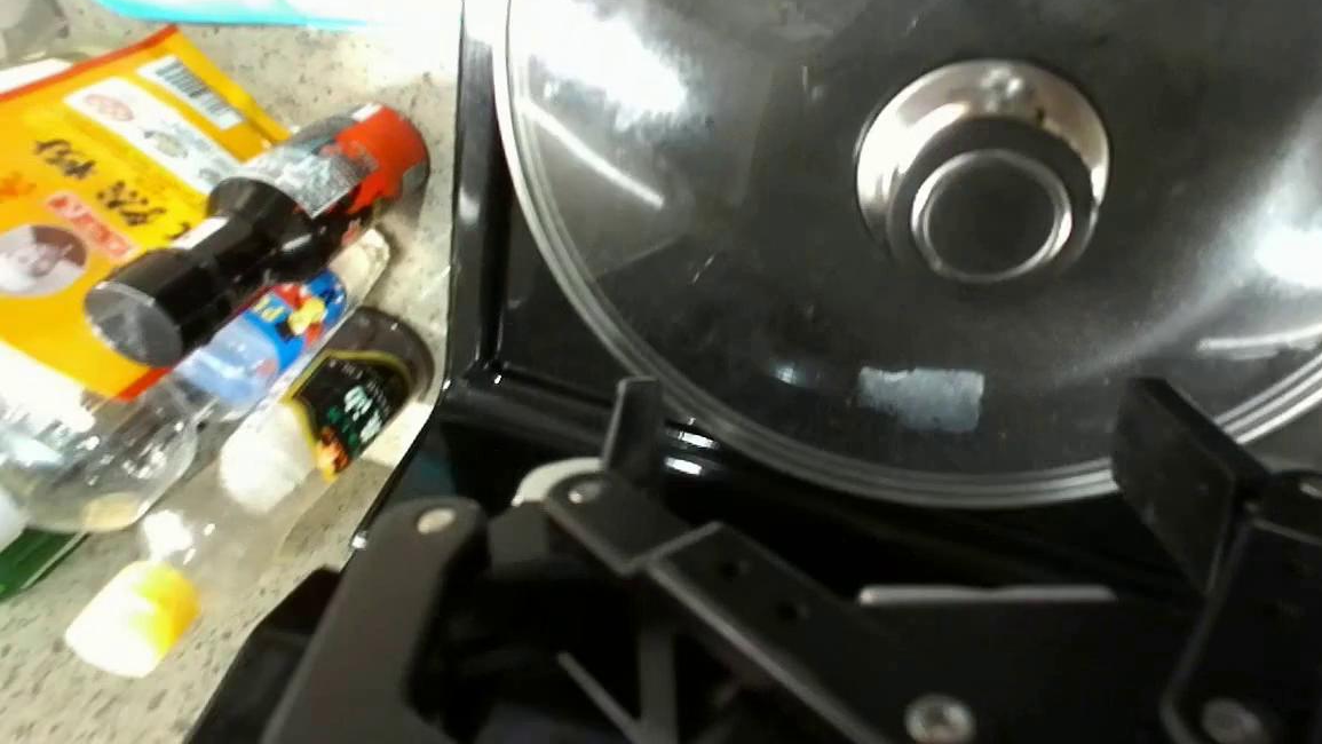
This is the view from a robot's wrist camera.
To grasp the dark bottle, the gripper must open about 0.043 meters.
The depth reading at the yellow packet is 0.347 meters.
